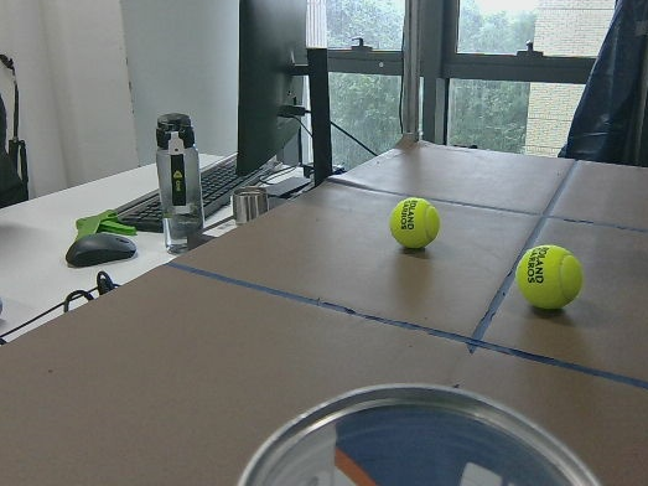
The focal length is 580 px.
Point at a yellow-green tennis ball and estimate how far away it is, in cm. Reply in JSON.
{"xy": [550, 272], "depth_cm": 60.1}
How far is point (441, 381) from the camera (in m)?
0.50
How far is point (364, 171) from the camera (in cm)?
119.4
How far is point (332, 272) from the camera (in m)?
0.72
